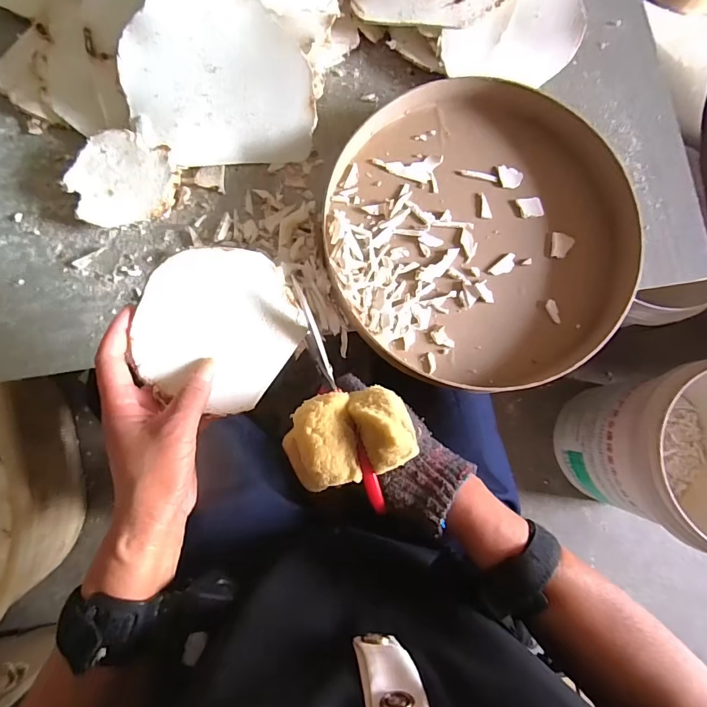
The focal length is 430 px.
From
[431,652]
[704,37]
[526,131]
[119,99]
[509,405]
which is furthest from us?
[704,37]

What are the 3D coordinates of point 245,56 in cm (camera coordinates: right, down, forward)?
(-10.0, -27.4, 39.7)

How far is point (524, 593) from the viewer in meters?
0.28

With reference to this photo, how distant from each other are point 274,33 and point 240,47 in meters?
0.03

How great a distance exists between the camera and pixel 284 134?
0.43m

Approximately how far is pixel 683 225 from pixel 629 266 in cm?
10.5

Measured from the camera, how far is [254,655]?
0.743 feet

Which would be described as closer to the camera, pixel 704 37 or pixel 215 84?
pixel 215 84

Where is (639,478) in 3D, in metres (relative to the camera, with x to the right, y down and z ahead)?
(0.444, 0.193, 0.668)

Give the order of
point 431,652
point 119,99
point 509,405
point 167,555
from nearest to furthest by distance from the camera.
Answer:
point 431,652
point 167,555
point 119,99
point 509,405

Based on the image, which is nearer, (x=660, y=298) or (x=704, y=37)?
(x=660, y=298)

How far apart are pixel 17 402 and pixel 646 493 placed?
0.98 meters

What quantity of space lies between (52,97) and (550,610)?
624mm

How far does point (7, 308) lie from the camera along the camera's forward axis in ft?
1.39

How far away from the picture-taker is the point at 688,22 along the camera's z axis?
3.882ft

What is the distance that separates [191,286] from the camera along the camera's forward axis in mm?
322

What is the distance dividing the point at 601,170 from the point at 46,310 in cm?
57.2

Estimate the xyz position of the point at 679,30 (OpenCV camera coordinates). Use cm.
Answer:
(89.4, -88.6, 118.1)

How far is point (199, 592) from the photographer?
0.28 meters

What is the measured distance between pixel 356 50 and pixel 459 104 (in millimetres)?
133

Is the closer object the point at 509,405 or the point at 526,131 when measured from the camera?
the point at 526,131

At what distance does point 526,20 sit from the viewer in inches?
17.56

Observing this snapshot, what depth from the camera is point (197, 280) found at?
0.32m
